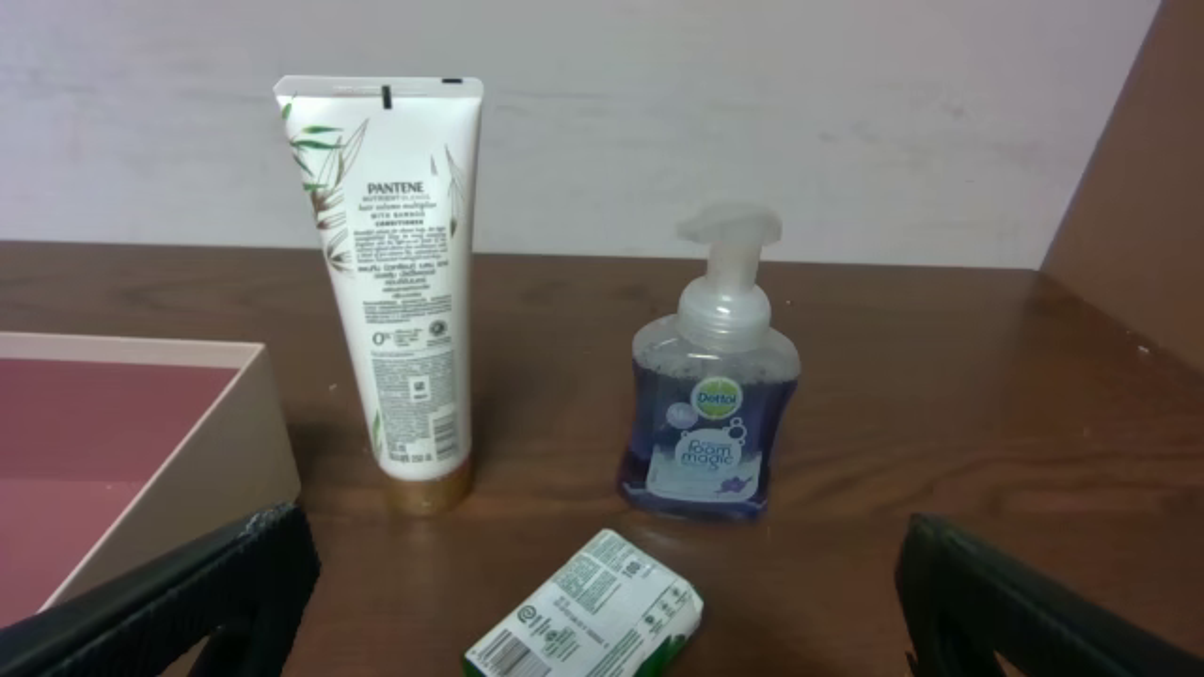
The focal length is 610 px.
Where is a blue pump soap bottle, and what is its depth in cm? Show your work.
Location: (710, 403)
Edge pixels: (635, 353), (798, 370)
Size in pixels = √((798 − 635)² + (370 − 353)²) = 164 px
Physical size ≈ 7.6 cm
Depth = focal length × physical size / size in pixels = 610 × 7.6 / 164 = 28.3 cm
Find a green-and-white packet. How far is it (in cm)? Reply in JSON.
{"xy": [586, 612], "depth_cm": 24.3}
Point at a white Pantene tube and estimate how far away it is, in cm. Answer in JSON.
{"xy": [399, 283], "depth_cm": 25.6}
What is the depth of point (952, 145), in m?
0.578
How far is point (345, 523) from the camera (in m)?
0.309
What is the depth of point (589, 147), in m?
0.555
